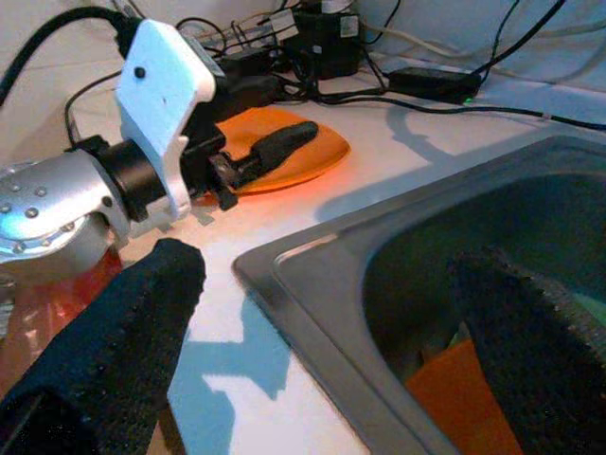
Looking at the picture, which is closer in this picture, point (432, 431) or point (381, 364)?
point (432, 431)

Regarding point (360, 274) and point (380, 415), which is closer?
point (380, 415)

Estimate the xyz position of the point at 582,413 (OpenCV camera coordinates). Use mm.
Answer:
(47, 30, 61)

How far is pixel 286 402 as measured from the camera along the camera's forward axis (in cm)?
18.3

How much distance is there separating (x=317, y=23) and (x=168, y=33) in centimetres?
57.1

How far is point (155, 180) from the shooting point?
0.708 feet

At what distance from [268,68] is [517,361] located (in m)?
0.596

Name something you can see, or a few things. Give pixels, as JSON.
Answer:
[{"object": "orange plate", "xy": [312, 151]}]

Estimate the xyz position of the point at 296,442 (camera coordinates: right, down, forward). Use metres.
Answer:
(0.001, 0.096, 0.167)

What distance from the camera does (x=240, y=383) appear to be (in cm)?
19.4

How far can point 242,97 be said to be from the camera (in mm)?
217

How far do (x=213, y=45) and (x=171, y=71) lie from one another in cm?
67.0

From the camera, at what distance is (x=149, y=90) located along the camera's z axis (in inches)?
7.22

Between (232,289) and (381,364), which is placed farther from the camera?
(232,289)

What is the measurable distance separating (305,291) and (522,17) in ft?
1.483

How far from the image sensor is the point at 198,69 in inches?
6.68

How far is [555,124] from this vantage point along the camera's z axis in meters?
0.445

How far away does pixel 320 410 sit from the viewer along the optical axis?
0.178m
